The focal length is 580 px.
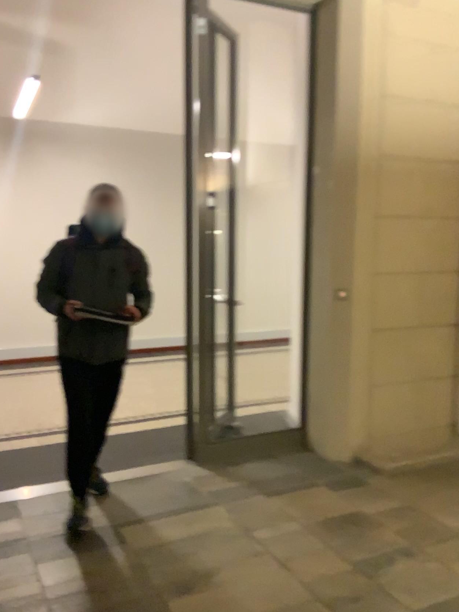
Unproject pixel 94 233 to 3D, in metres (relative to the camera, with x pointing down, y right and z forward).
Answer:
(-0.40, -0.74, 3.18)

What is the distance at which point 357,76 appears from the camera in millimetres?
3772

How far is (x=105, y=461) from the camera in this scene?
13.1 feet

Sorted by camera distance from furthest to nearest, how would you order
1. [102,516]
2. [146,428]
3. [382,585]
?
[146,428] > [102,516] > [382,585]

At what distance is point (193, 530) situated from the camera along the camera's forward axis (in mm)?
3049

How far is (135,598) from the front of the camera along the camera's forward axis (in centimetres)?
246

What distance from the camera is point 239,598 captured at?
2465 millimetres

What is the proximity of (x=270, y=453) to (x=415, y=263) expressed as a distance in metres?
1.67

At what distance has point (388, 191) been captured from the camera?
3.88 metres

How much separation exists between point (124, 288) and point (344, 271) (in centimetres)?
157

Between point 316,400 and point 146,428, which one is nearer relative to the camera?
point 316,400

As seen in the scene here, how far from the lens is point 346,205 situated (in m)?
3.92

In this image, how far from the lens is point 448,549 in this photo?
288cm

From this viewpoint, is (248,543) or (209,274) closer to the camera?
(248,543)

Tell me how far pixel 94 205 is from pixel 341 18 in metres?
2.08

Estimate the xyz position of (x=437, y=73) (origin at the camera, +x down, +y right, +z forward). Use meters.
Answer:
(-1.57, 1.41, 3.96)

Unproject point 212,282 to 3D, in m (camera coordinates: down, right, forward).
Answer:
(-0.15, -0.11, 3.77)

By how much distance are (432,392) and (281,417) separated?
1147 millimetres

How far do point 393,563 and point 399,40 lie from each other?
123 inches

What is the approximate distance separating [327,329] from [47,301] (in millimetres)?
1942

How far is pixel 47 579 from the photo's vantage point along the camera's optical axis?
258 centimetres

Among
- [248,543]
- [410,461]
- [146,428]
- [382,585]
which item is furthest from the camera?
[146,428]

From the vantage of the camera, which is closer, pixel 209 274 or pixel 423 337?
pixel 209 274
